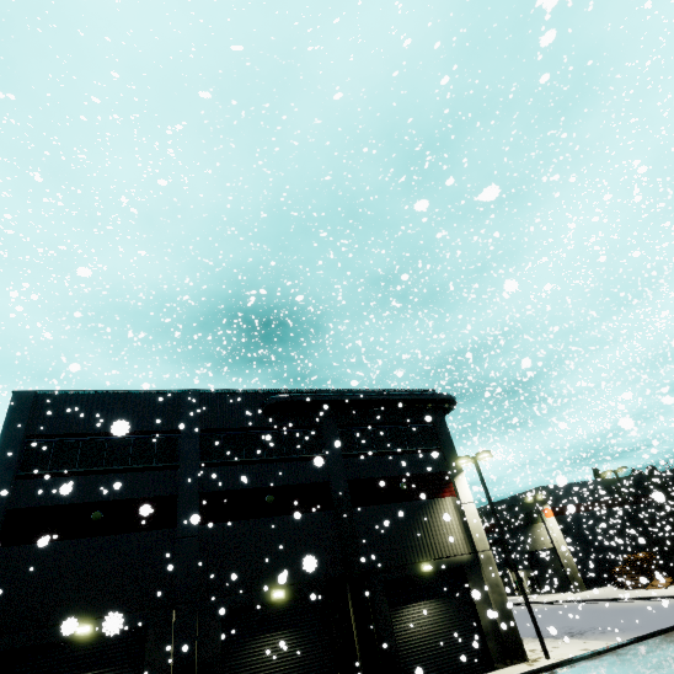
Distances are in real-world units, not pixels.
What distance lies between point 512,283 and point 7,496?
21777mm

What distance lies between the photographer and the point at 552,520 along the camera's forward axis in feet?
161

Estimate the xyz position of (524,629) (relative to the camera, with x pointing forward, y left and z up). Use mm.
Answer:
(31181, -14038, -22097)

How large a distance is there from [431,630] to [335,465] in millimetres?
9029

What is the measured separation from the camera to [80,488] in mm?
17871

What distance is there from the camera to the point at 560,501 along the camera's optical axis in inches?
2005

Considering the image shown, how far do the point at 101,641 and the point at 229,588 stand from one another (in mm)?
5178

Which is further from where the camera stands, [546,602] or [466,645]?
[546,602]

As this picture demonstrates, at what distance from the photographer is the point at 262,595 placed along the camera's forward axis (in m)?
18.2

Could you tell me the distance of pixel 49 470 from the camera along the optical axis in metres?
17.9

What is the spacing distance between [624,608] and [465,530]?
20.2 meters

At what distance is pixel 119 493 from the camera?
18333mm

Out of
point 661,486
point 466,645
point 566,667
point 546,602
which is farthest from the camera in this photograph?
point 661,486

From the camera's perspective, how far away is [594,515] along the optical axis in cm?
5155

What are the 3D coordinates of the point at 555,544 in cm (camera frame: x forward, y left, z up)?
(4909, -2580, -2475)

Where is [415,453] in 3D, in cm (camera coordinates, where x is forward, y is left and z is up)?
(2523, -482, -735)

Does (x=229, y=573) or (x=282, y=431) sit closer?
(x=229, y=573)

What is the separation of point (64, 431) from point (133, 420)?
3.10 meters

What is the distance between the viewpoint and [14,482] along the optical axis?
17.1m

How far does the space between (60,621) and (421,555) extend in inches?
660

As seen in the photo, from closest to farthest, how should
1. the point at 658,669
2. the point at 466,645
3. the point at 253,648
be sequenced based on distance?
the point at 658,669, the point at 253,648, the point at 466,645

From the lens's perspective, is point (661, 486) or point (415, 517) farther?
point (661, 486)

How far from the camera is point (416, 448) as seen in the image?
25.5m
